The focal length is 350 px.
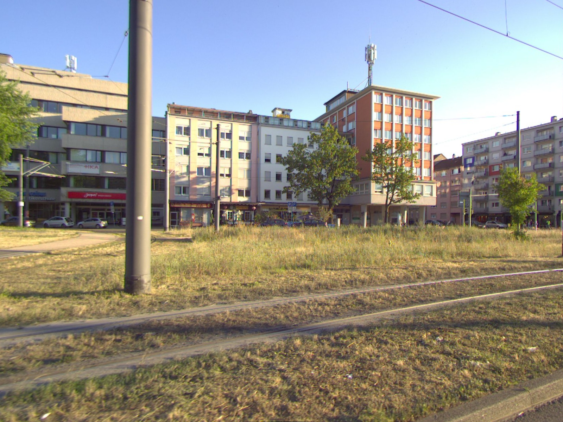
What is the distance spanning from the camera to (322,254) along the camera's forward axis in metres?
12.7

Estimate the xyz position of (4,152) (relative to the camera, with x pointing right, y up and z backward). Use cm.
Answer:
(-2749, 554, -3491)

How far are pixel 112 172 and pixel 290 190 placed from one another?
28257mm

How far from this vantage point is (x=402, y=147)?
50.6 m

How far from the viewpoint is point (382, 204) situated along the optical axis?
60482 millimetres

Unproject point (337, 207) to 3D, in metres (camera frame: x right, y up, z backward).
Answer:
(10.96, 0.60, -67.36)

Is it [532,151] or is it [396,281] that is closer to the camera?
[396,281]

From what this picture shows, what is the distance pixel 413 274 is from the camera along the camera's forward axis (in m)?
8.54

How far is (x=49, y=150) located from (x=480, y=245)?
2486 inches

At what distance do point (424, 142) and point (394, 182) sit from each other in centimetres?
1691

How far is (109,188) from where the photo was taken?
180 ft

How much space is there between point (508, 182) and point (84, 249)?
79.9 feet

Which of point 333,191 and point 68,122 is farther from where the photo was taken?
point 68,122

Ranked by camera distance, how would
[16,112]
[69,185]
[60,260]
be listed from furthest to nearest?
[69,185], [16,112], [60,260]

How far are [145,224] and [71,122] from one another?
188 feet

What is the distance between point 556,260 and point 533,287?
5.66m

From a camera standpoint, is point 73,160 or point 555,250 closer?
point 555,250

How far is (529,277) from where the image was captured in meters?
8.07

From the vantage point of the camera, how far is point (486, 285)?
7.36m

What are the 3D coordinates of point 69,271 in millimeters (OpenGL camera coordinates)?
(-5466, -1497, -9016)

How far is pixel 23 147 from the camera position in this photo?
2165 inches

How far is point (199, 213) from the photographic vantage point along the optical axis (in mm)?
54293

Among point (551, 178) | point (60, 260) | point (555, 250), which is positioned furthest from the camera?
point (551, 178)
